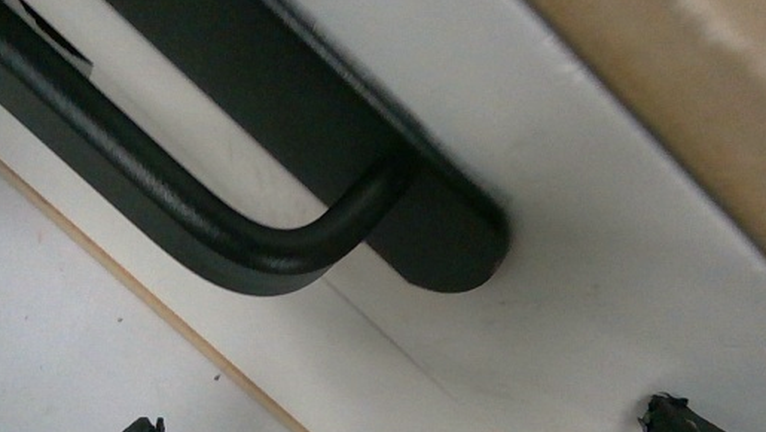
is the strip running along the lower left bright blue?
no, it's tan

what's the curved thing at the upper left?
a black handle

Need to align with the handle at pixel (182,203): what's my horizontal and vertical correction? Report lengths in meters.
left by 0.026 / up by 0.041

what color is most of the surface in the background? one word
white

